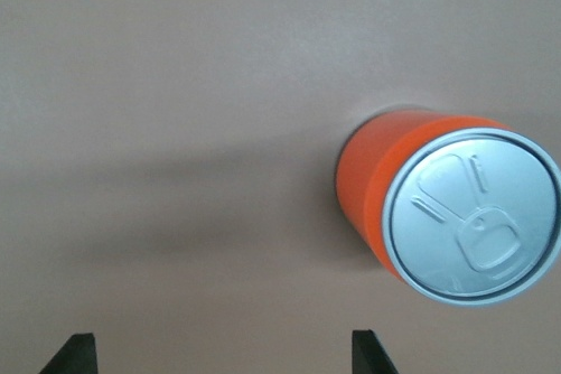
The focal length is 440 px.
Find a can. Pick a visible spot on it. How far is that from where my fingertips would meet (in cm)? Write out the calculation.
Where the fingertips would meet: pixel (225, 337), depth ≈ 16.4 cm
Can: pixel (456, 200), depth ≈ 37.9 cm
Ahead = object depth - fingertip depth = 37.9 - 16.4 = 21.5 cm
Right of the fingertips ≈ 18.9 cm
Down from the fingertips ≈ -4.1 cm
Straight-line distance = sqrt(ahead^2 + right^2 + down^2) = sqrt(21.5^2 + 18.9^2 + (-4.1)^2) = 28.9 cm
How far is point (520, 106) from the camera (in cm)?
56.2
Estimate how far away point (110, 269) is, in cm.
61.7
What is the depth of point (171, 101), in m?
0.571
